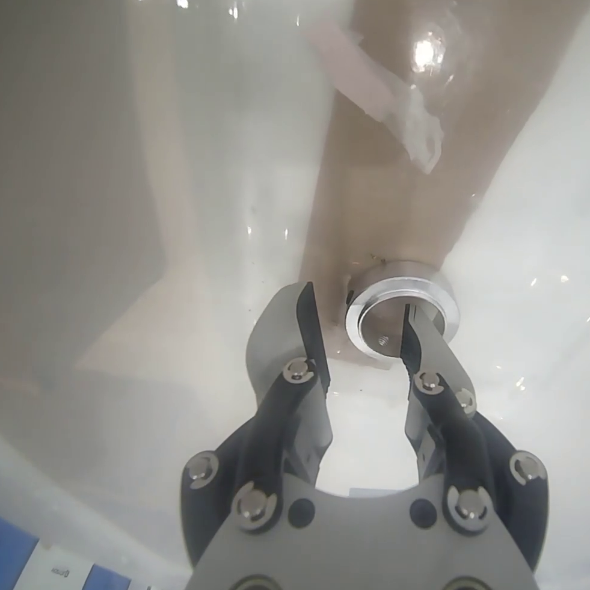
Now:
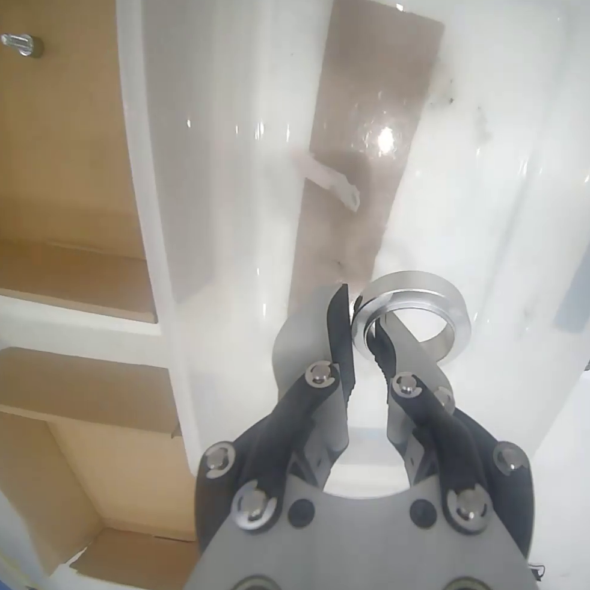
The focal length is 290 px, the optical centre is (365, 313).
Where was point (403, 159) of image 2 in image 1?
[546, 67]
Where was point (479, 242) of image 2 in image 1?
out of view
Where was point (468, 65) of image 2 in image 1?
out of view
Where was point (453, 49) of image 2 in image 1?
out of view
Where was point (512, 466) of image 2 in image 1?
on the gripper
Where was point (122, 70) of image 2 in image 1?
out of view
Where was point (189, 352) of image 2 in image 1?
[156, 363]
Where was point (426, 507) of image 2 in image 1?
on the gripper
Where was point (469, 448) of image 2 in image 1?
on the gripper
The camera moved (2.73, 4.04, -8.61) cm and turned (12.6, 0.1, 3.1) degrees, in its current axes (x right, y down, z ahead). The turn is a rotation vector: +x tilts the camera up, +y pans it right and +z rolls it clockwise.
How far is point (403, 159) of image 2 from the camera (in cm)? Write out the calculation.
Same point in image 1: (546, 67)
Lens distortion: too large to triangulate
Estimated depth ≈ 18.3 cm
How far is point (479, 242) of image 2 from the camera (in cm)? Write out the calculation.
Same point in image 1: out of view, so can't triangulate
Estimated depth ≈ 20.5 cm
